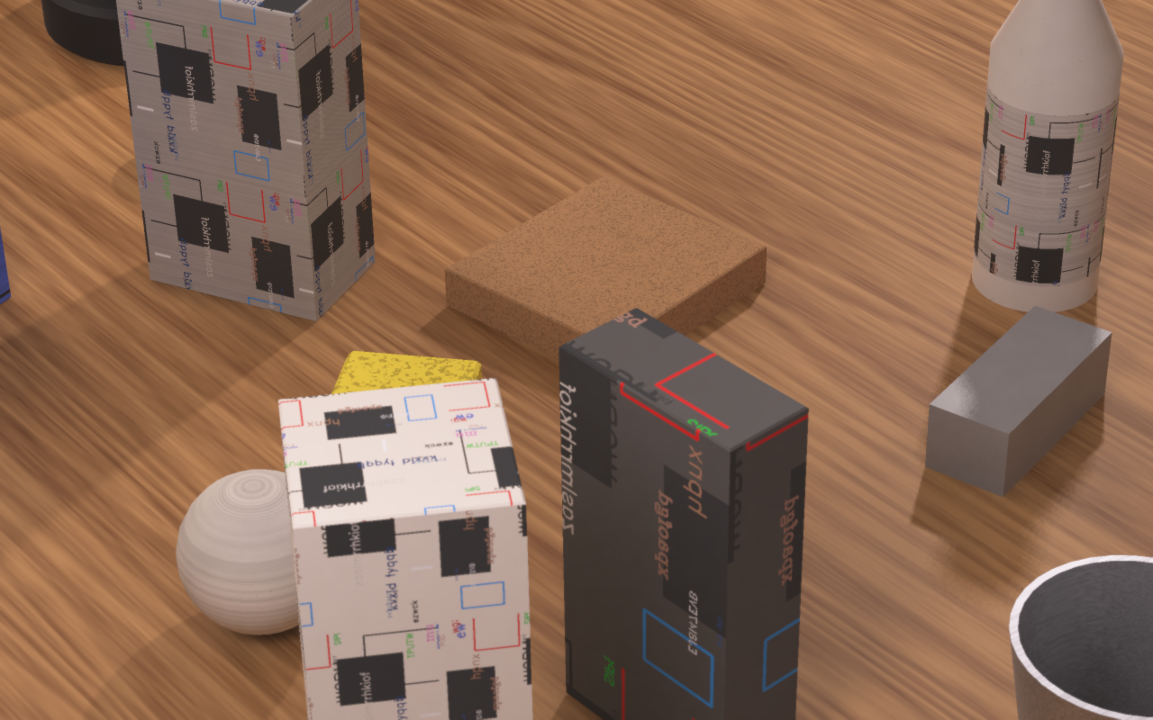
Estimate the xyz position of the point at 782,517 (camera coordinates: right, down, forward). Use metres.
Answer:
(0.073, 0.056, 0.945)

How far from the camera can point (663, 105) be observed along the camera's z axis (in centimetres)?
145.4

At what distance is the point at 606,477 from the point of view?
0.972m

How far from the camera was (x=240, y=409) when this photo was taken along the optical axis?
4.005ft

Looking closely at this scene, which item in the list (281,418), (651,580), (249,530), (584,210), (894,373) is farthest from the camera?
(584,210)

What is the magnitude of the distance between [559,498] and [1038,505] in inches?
8.13

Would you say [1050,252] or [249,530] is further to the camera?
[1050,252]

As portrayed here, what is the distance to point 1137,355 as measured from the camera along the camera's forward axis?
1.247 meters

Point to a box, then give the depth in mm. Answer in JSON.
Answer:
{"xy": [678, 528], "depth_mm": 949}

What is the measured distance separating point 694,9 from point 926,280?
31.3 cm

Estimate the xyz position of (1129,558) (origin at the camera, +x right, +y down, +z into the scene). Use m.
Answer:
(0.202, 0.073, 0.976)

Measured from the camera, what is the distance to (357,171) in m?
1.282

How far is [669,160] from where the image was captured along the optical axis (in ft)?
4.607

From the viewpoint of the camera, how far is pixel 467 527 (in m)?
0.820

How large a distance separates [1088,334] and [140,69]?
45.2 cm

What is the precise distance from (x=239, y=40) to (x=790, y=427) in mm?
400

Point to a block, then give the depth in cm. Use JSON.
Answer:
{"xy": [1017, 400], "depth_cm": 115.9}

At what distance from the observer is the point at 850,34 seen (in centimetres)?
152.1

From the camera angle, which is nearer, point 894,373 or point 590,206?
point 894,373
